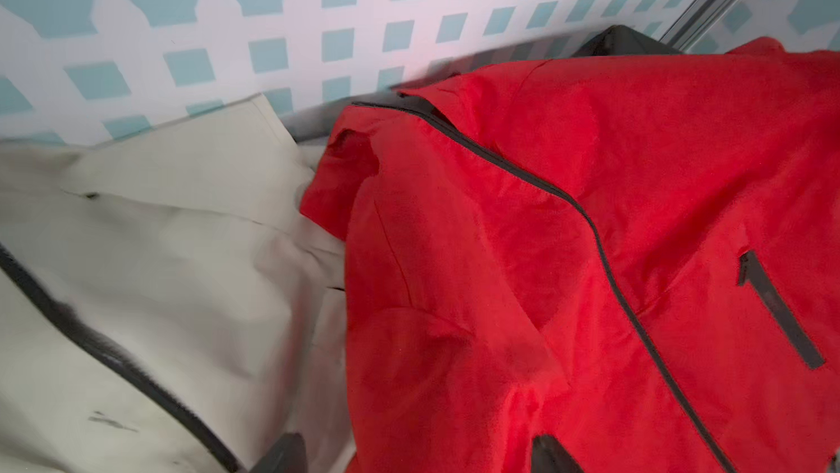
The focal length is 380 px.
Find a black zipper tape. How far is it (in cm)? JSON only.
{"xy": [752, 271], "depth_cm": 32.1}
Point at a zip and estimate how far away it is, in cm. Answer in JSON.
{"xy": [418, 107], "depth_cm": 33.9}
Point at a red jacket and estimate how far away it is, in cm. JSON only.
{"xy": [553, 215], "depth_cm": 30.7}
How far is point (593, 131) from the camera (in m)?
0.32
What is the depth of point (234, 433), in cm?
23.0
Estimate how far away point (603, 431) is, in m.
0.32
